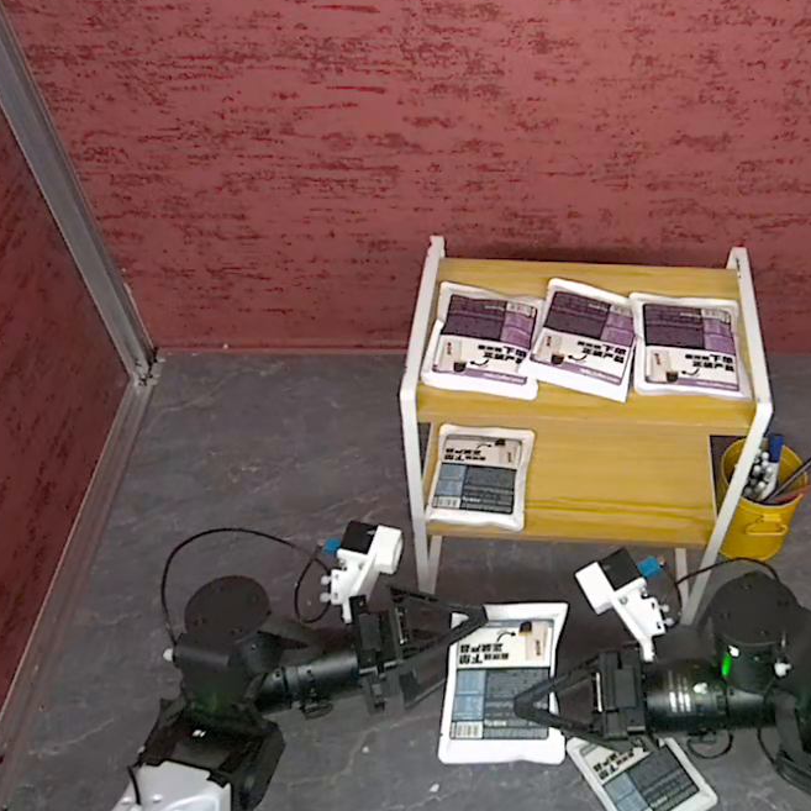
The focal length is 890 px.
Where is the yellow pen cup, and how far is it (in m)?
(773, 477), 0.983 m
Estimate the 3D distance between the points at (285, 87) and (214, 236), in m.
0.242
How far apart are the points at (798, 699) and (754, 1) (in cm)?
68.0
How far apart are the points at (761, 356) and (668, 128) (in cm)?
38.0
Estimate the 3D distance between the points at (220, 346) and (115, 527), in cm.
31.9
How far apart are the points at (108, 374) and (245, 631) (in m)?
0.741
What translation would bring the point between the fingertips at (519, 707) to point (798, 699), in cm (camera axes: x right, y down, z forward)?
18.3, -3.6, -10.1
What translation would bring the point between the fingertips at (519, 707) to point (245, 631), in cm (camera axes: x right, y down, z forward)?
-18.6, -7.5, -7.6
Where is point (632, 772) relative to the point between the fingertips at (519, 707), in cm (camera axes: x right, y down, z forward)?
10.8, 11.6, 17.9
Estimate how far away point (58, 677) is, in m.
0.943
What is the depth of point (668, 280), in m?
0.829
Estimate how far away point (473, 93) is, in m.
0.965
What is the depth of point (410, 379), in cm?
72.1
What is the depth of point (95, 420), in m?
1.166
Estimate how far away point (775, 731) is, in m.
0.597
